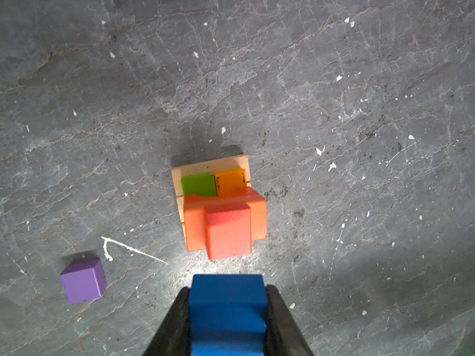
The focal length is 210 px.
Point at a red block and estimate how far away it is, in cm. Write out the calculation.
Pixel: (228, 217)
Edges: (205, 232), (251, 229)
Apparent size = √((251 − 205)² + (232 − 229)²) = 46 px
Real size ≈ 3.0 cm
Depth = focal length × real size ÷ apparent size = 210 × 3.0 ÷ 46 = 13.7 cm
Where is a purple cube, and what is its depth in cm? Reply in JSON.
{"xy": [83, 278], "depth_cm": 19.6}
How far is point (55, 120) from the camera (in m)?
0.185
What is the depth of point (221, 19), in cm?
19.8
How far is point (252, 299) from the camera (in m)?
0.080
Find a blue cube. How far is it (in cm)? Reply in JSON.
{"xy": [228, 299], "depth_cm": 7.9}
